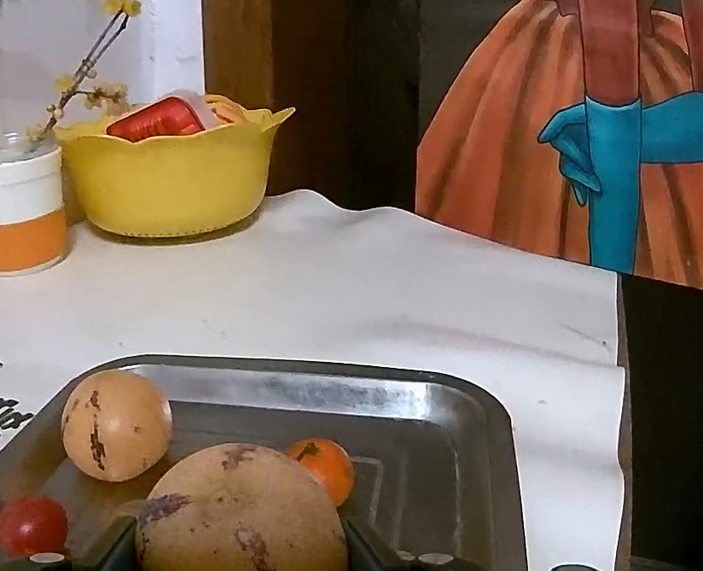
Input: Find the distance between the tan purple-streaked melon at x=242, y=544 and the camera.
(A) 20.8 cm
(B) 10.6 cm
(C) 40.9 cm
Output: (B)
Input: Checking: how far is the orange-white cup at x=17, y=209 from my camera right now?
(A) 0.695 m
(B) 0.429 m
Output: (B)
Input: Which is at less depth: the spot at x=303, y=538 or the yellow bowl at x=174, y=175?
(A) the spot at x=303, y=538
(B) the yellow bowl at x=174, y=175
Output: (A)
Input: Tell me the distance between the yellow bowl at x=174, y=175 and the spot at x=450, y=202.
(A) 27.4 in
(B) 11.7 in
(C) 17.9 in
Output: (C)
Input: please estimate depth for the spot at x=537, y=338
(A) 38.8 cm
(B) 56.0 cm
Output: (A)
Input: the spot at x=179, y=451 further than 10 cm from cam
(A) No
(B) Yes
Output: (B)
